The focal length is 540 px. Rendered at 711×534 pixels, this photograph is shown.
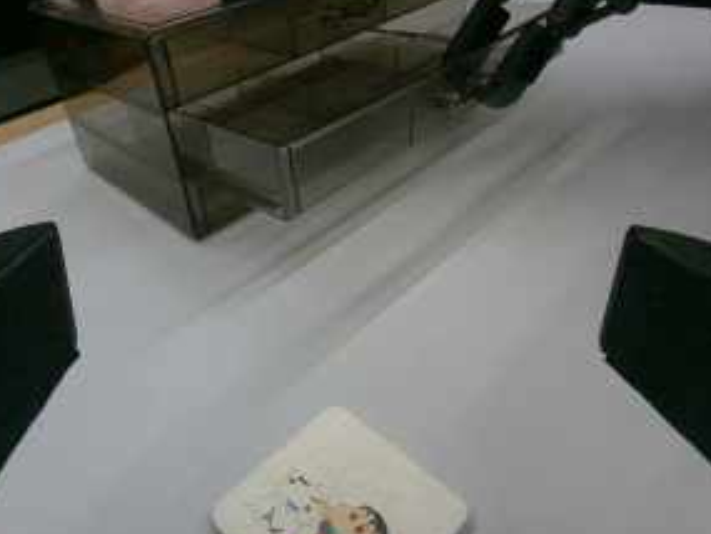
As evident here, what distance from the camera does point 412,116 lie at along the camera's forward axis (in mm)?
248

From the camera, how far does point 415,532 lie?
158 mm

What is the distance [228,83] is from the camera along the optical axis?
253 millimetres

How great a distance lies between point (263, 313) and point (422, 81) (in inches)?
4.99

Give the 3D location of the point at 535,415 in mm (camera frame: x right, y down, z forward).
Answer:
(61, 51, 194)

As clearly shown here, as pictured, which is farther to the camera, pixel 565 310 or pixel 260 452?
pixel 565 310

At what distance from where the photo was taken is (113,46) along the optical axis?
23.9cm

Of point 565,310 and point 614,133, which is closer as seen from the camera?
point 565,310

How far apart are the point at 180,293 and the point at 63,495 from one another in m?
0.10

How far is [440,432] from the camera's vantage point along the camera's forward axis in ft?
0.62

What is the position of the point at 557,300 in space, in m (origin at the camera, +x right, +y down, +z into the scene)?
(0.084, 0.014, 0.239)

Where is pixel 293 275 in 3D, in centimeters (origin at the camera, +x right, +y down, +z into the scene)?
(-3.0, 0.4, 25.6)

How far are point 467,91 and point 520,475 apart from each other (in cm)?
18.4

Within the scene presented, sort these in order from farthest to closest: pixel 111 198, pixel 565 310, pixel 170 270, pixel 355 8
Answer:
pixel 111 198, pixel 355 8, pixel 170 270, pixel 565 310

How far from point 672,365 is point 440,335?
14.7 centimetres

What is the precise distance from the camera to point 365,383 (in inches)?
8.12

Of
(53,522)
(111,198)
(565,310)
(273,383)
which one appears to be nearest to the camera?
(53,522)

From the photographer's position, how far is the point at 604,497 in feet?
0.56

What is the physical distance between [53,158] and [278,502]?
0.32m

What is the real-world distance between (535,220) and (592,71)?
223 mm

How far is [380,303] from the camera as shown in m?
0.24

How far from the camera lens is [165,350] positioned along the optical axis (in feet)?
0.72

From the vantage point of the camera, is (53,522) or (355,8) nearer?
(53,522)
